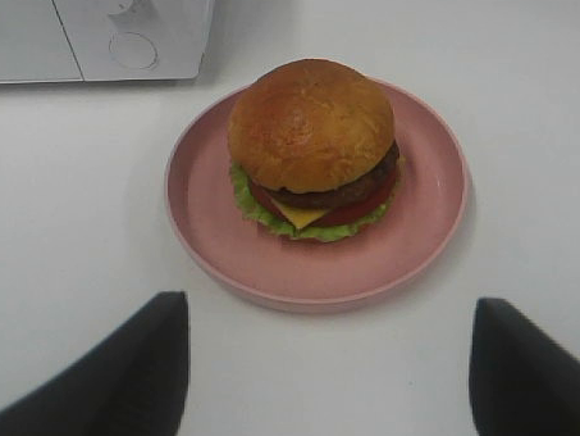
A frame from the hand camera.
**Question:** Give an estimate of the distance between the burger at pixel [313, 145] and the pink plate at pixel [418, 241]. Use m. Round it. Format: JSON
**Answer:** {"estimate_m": 0.11}

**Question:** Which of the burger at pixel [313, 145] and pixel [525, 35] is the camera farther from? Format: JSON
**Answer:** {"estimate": "pixel [525, 35]"}

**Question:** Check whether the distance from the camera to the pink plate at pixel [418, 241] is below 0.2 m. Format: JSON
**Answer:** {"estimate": false}

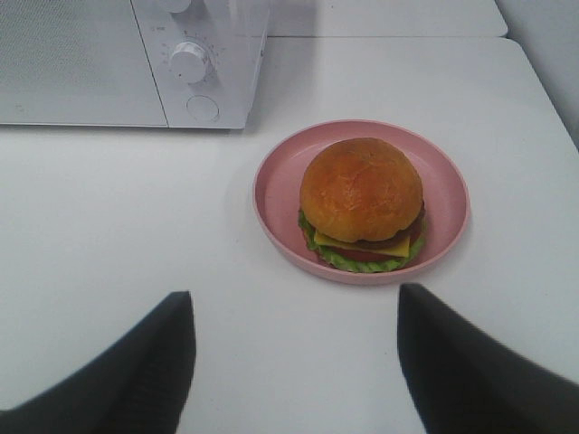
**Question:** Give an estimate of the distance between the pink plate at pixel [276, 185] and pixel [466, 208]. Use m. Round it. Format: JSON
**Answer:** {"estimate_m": 0.19}

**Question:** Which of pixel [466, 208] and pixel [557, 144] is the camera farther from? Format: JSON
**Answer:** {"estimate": "pixel [557, 144]"}

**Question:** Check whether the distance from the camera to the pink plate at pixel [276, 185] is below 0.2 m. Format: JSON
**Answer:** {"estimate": false}

